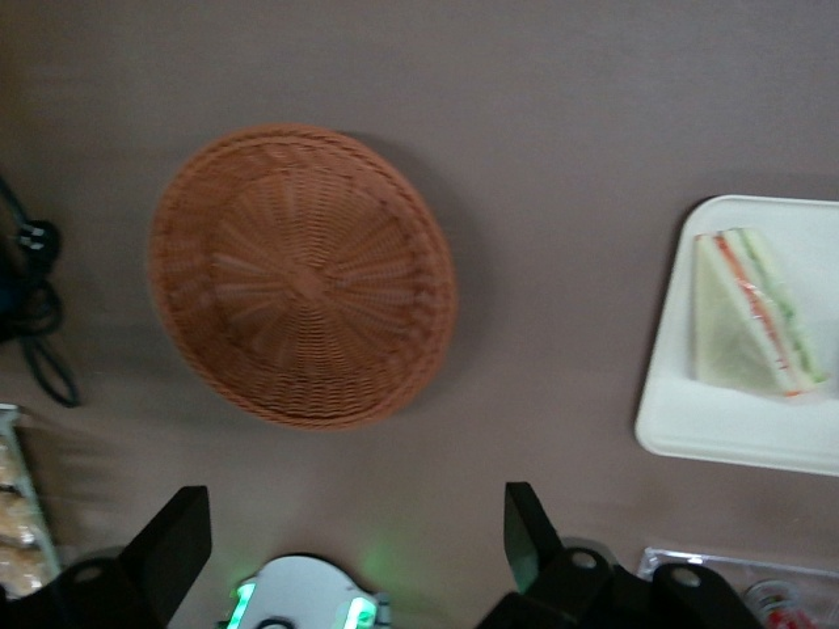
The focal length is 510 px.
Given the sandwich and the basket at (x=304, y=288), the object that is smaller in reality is the sandwich.
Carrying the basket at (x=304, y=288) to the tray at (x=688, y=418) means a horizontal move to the right in the frame.
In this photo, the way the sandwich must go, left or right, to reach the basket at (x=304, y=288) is left.
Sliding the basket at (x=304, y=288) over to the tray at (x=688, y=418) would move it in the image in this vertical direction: down.
